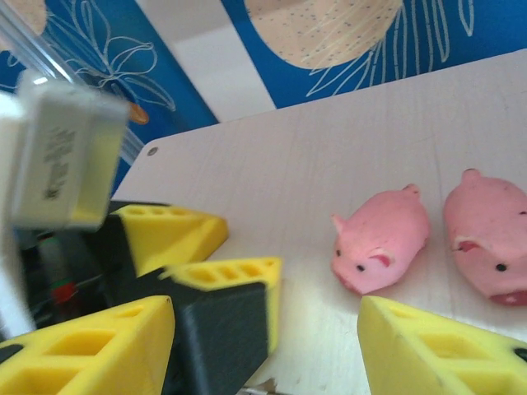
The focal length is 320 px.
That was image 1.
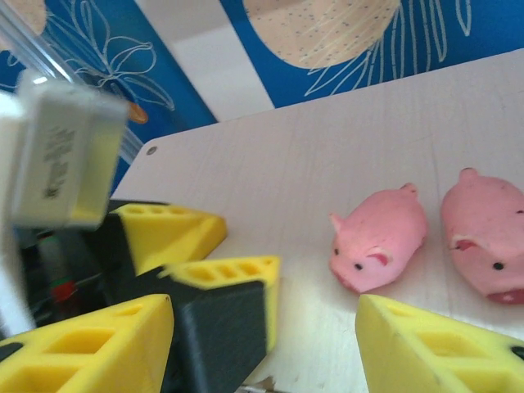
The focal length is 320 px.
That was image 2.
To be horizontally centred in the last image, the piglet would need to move left.
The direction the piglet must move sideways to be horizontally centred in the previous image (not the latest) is left.
